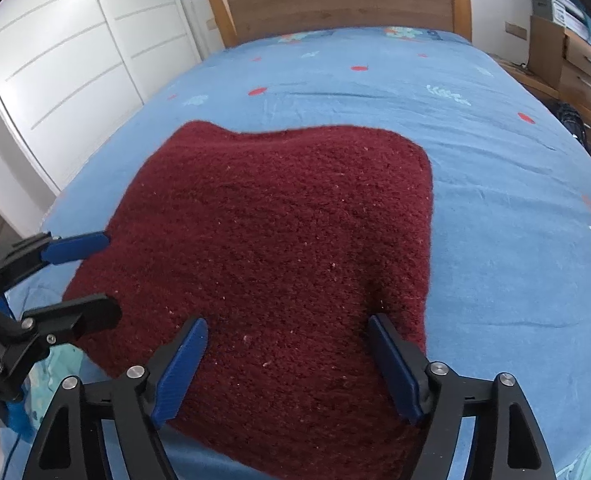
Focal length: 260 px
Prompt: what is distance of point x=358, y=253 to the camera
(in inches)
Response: Roughly 4.9 inches from the viewpoint.

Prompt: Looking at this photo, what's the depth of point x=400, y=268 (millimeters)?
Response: It's about 116 millimeters away.

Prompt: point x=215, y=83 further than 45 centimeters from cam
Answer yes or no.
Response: Yes

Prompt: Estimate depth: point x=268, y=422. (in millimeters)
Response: The camera is 97 millimeters from point x=268, y=422.

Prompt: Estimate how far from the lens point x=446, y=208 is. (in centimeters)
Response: 19.7 centimeters or so.

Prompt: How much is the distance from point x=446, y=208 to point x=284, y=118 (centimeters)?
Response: I get 26.2 centimeters.

